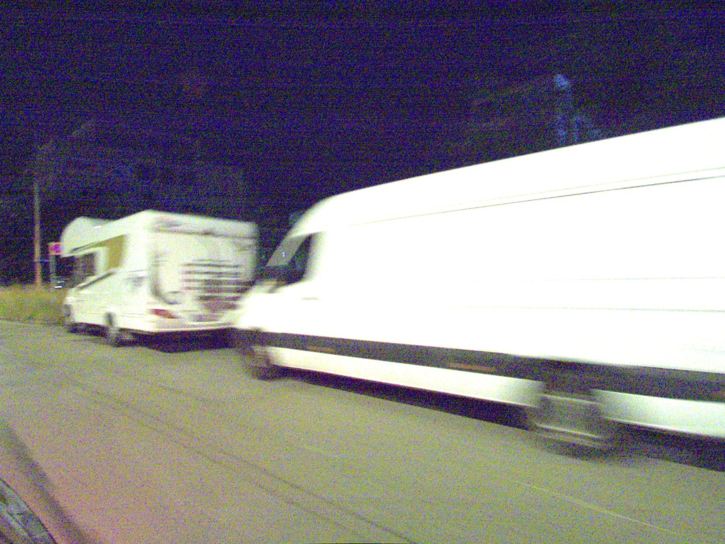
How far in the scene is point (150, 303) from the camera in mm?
8480

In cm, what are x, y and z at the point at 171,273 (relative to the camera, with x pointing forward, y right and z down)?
(879, -371, 2)

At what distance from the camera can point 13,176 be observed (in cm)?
3055

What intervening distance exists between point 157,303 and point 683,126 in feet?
27.3

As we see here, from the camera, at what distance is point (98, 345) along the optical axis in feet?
32.3

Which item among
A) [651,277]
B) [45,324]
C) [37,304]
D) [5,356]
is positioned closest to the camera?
[651,277]

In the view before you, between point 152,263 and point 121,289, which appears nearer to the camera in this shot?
point 152,263

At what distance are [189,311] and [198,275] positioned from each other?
2.31 ft

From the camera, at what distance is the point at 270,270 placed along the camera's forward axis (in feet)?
20.3

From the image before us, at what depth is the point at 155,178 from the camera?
5270 centimetres

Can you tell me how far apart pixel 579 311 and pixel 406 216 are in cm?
203

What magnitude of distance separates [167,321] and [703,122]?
27.7 ft

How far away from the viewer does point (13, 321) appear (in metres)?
15.7

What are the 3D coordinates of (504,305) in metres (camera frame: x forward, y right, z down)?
(4.05, 1.28, 0.29)

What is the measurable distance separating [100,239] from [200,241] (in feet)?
10.5

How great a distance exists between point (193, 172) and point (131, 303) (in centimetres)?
5151

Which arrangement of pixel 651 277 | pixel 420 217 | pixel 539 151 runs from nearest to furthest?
pixel 651 277 → pixel 539 151 → pixel 420 217

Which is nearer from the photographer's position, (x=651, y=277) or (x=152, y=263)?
(x=651, y=277)

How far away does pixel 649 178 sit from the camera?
11.3 feet

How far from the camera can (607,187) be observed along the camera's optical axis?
11.9 ft

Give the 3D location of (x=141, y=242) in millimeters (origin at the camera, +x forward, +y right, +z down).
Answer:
(8826, -4320, -568)

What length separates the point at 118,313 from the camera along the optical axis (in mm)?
9571

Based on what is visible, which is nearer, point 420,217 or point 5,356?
point 420,217
